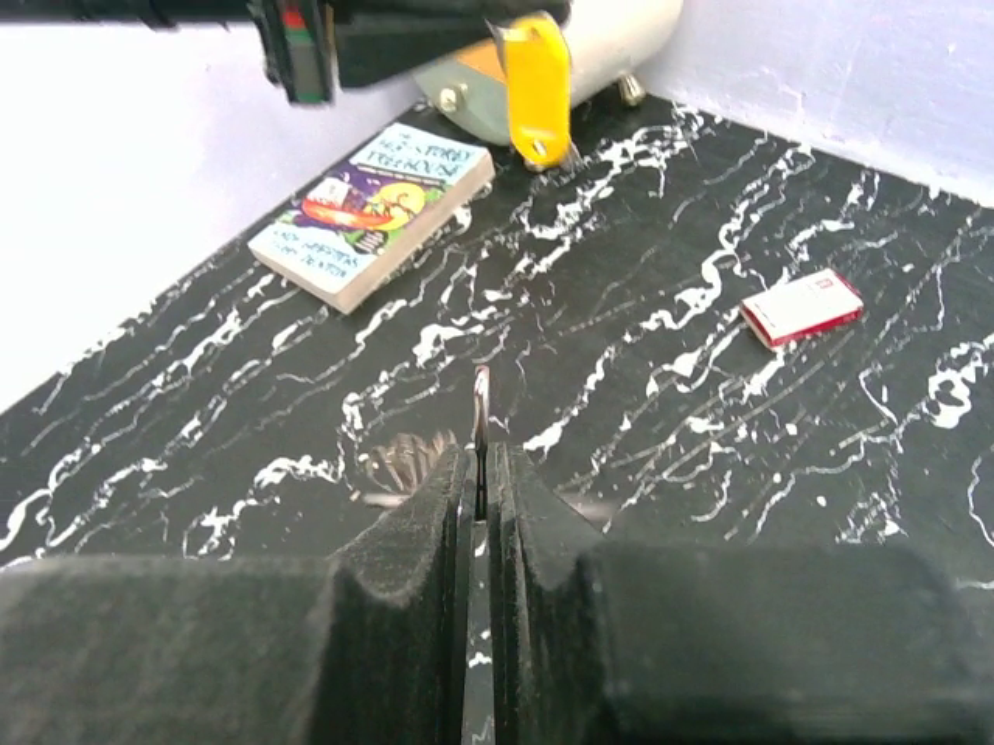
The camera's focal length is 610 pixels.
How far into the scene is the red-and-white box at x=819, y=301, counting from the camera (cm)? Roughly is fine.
The camera sees the red-and-white box at x=819, y=301 at a depth of 42 centimetres.

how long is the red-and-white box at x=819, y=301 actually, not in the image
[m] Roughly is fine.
Measured end to end, the red-and-white box at x=819, y=301 is approximately 0.07 metres.

